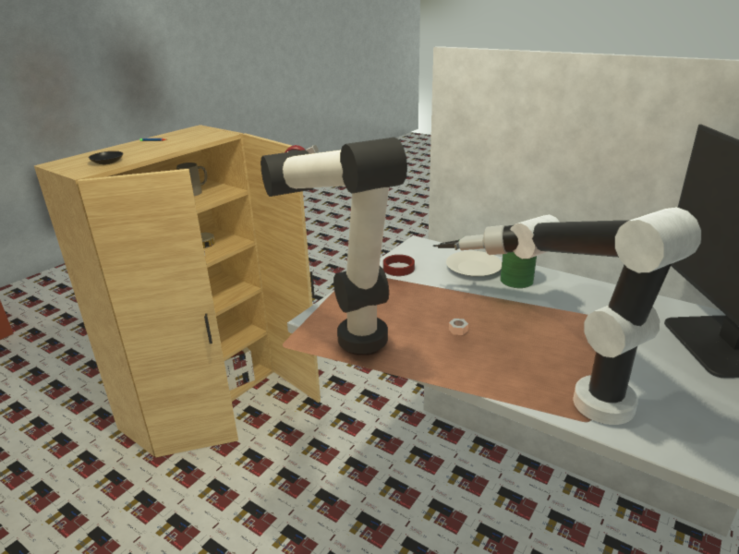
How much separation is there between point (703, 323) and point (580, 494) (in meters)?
0.879

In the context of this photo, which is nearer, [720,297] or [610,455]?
[610,455]

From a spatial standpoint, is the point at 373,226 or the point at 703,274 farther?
the point at 703,274

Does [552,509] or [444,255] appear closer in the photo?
[444,255]

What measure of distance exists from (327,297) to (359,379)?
1.089 metres

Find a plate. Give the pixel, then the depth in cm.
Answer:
(474, 263), 160.1 cm

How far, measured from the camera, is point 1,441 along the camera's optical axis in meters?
2.186

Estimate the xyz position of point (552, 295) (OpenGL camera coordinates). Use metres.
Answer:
(0.475, -0.047, -1.442)

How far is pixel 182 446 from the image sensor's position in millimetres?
2099

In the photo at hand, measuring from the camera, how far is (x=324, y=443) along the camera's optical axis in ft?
7.003

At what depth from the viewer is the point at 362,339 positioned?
122.4 centimetres

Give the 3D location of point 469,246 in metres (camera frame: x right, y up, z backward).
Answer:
(0.242, 0.072, -1.344)

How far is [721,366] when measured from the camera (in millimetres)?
1151

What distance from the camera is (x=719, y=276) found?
1.225 meters

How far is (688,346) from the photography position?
1214mm

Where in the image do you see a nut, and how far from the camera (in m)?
[458, 327], 1.283 m

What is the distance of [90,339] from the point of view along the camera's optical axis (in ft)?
6.612

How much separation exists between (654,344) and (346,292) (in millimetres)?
696

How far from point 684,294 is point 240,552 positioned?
1515 mm
